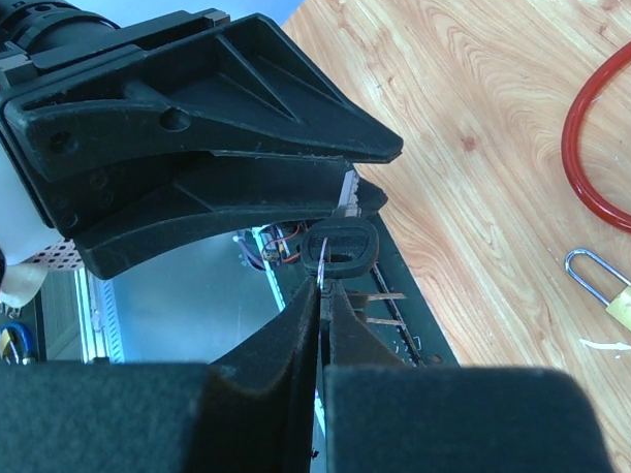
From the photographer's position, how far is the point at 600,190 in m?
0.338

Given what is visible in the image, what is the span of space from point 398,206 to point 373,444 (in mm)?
436

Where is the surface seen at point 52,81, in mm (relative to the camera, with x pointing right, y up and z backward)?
(-81, 48, -139)

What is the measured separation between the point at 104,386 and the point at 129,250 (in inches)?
6.03

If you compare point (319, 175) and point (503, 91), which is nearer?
point (319, 175)

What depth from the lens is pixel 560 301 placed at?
343mm

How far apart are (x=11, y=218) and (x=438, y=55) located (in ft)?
1.385

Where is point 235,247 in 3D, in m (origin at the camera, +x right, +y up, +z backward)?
(-0.106, -0.014, -0.606)

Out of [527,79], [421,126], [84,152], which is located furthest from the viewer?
[421,126]

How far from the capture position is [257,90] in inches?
6.63

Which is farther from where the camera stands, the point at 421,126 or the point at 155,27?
the point at 421,126

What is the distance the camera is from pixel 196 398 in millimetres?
36

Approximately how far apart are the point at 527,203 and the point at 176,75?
1.039 feet

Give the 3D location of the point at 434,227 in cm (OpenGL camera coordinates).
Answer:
(11.6, 0.9, -42.6)

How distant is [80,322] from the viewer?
85.6 cm

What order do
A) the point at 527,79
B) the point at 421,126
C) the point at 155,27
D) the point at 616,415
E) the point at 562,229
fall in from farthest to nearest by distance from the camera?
the point at 421,126 → the point at 527,79 → the point at 562,229 → the point at 616,415 → the point at 155,27

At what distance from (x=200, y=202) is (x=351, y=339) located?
10.8 cm

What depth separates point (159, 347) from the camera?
0.678 m

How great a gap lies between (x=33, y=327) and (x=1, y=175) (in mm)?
1042

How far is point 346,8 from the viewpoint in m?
0.560

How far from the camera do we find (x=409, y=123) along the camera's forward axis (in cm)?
46.6

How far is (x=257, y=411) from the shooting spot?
0.154 feet

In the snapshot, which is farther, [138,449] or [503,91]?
[503,91]
